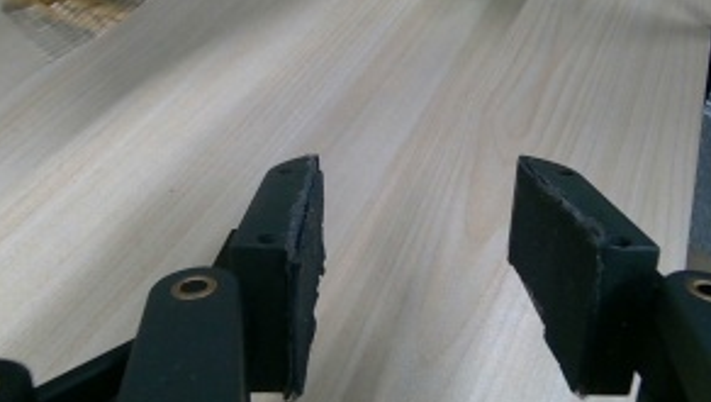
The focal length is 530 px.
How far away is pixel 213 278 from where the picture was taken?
0.235ft

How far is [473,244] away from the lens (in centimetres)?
17.0

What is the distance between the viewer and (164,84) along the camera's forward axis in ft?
0.620

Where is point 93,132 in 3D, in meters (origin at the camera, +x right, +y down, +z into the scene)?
(-0.086, -0.023, 0.174)

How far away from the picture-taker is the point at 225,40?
8.08 inches

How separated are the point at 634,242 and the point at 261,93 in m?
0.148

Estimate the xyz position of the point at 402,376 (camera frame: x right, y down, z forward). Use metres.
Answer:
(0.013, 0.047, 0.145)

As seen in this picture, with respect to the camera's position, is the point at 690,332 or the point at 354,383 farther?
the point at 354,383

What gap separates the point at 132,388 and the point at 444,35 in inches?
7.99

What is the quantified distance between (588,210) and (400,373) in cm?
8.3

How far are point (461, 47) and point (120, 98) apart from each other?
13.7cm

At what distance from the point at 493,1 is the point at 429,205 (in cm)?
12.6

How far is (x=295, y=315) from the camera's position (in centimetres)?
7.6

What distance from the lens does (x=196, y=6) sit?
21.3cm

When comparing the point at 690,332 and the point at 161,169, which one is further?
the point at 161,169

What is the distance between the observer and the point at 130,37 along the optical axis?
199 millimetres

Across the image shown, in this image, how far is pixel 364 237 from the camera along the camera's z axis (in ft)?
0.545

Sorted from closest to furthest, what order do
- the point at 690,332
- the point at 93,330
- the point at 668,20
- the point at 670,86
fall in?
the point at 690,332, the point at 93,330, the point at 670,86, the point at 668,20

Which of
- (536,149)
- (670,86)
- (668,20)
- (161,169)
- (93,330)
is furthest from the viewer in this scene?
(668,20)

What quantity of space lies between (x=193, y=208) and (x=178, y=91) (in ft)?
0.163

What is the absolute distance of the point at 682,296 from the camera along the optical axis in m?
0.066

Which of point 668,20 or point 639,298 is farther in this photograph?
point 668,20

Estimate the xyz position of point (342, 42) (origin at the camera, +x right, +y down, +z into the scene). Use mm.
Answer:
(-5, -65, 213)
